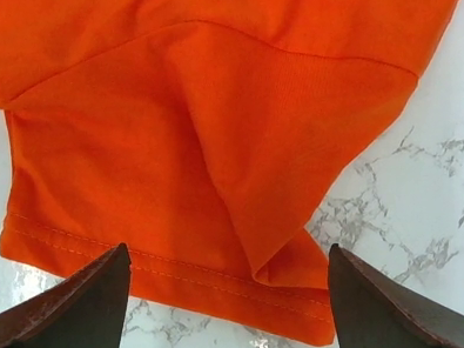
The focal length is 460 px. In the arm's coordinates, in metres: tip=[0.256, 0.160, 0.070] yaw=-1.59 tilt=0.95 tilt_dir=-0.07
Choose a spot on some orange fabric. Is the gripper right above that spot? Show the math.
Orange fabric: pixel (190, 67)
Where the gripper would land: (220, 253)
Offset right in the picture ~ -0.013 m
Offset up in the picture ~ 0.078 m
Picture right, in the arm's axes = (cos(yaw), sin(yaw)) = (cos(-1.59), sin(-1.59)) = (-0.019, -1.000)
Picture up, in the arm's axes = (-sin(yaw), cos(yaw)) = (1.000, -0.019)
Move = offset right * picture right + offset up * picture up = -0.013 * (-0.019, -1.000) + 0.078 * (1.000, -0.019) = (0.078, 0.012) m
Goal = tip + move = (0.256, 0.160) + (0.078, 0.012) = (0.334, 0.172) m
Length of the move = sqrt(0.078**2 + 0.012**2) = 0.079 m
Lined up (within 0.02 m)? 0.079 >= 0.02, so no
